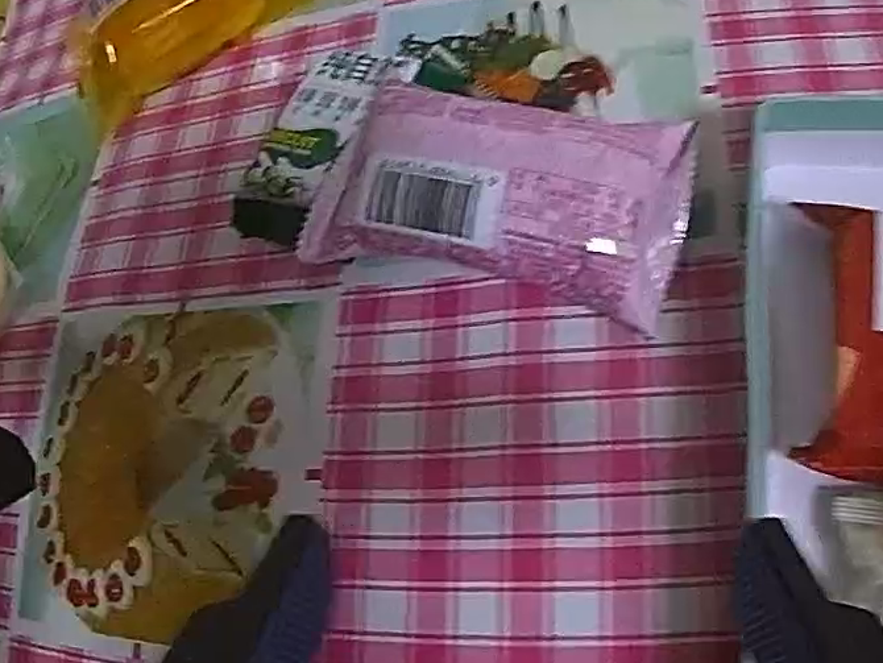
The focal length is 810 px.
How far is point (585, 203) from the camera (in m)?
0.21
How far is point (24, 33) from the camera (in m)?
0.38
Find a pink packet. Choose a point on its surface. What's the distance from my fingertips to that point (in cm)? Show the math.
Where the fingertips would meet: pixel (532, 539), depth ≈ 12.9 cm
Pink packet: pixel (566, 204), depth ≈ 21.2 cm
Forward = object depth - fingertip depth = 21.2 - 12.9 = 8.3 cm
Right of the fingertips ≈ 0.9 cm
Down from the fingertips ≈ -6.6 cm
Straight-line distance = sqrt(forward^2 + right^2 + down^2) = sqrt(8.3^2 + 0.9^2 + (-6.6)^2) = 10.6 cm
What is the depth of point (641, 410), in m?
0.22
